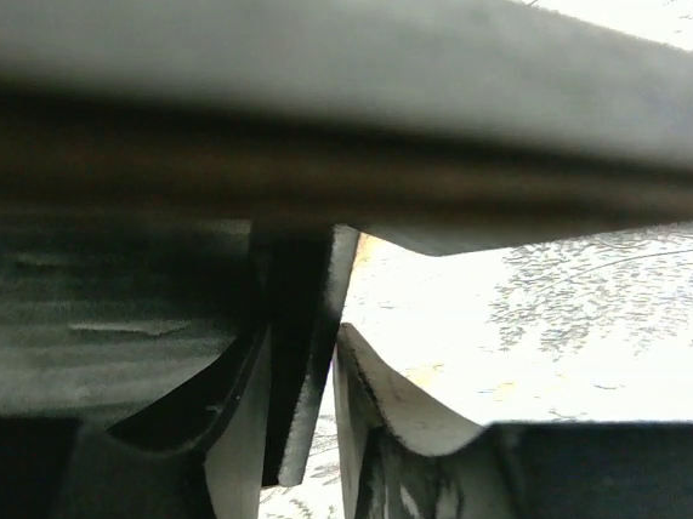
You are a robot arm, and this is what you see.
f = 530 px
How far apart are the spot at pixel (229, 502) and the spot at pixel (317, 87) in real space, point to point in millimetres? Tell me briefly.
~77 millimetres
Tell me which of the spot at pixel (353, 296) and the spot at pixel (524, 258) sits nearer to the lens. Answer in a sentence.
The spot at pixel (353, 296) is the nearer one.
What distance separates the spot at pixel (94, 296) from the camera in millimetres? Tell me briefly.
Roughly 126 millimetres.
